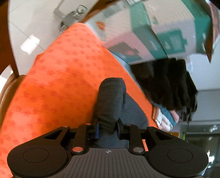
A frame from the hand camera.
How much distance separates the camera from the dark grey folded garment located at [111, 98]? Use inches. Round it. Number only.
5
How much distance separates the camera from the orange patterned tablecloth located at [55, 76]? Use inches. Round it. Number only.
7
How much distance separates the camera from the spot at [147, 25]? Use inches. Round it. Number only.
7
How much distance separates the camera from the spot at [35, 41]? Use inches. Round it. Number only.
28
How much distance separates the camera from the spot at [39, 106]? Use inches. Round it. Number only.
6
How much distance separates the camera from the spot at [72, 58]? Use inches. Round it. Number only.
8
